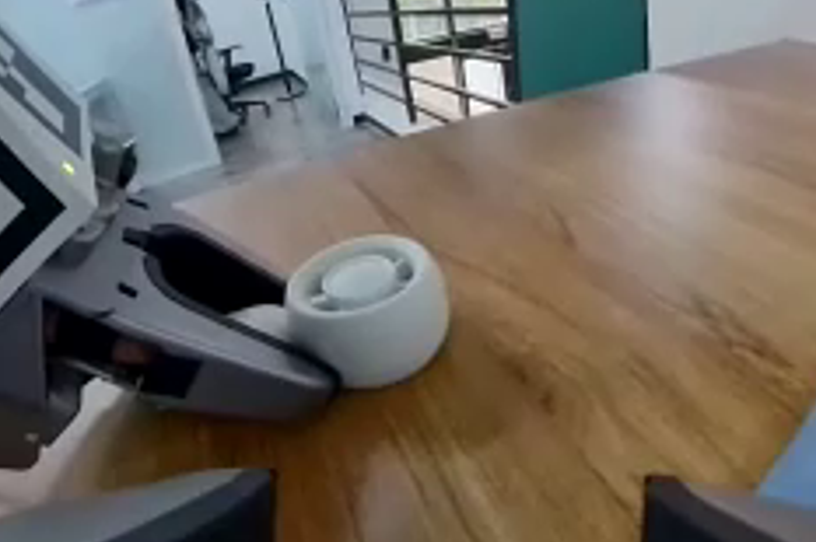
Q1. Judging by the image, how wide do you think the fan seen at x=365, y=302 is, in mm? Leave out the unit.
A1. 70

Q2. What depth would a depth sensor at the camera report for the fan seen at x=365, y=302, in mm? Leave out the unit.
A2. 218

